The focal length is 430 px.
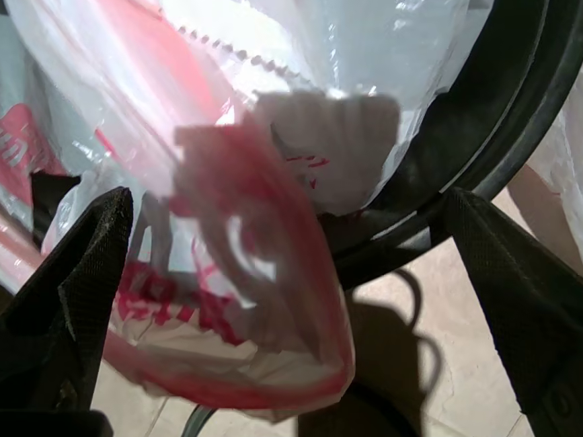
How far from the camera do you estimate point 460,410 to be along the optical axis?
426mm

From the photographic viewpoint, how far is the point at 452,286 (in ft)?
1.378

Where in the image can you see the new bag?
(241, 255)

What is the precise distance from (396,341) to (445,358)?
0.049m

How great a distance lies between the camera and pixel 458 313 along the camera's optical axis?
16.59 inches

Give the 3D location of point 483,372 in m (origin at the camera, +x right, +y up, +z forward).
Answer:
(0.181, -0.146, 0.424)

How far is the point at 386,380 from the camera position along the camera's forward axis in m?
0.427

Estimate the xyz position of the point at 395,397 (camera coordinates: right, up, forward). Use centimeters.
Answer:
(9.9, -17.4, 42.8)

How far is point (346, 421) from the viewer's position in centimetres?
42.8

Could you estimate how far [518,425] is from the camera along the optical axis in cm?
42.8

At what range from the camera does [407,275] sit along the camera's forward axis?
0.423 meters

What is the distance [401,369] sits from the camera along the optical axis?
0.426 meters
